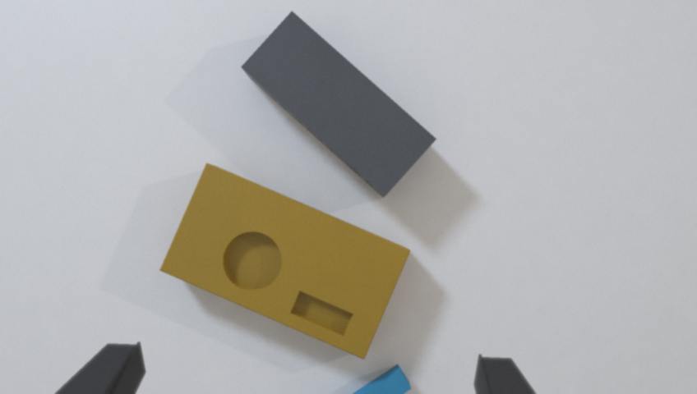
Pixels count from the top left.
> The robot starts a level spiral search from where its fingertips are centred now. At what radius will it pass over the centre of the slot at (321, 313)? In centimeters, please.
around 0.3 cm
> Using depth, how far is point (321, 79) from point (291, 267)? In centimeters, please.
around 7.3 cm
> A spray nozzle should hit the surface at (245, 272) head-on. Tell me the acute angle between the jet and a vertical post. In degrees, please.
around 0 degrees
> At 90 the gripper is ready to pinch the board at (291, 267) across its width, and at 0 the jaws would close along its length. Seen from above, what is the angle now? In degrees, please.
around 21 degrees
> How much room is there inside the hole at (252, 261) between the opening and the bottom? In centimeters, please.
around 0.5 cm
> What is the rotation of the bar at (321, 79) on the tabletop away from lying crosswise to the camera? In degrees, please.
around 42 degrees
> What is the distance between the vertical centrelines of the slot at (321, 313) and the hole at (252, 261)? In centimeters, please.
around 3.4 cm
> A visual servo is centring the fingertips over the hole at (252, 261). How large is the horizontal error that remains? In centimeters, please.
around 3.4 cm
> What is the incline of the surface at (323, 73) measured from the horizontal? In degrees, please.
around 0 degrees
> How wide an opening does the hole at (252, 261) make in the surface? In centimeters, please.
around 2.3 cm
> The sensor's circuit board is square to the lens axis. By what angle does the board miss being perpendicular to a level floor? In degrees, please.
around 88 degrees
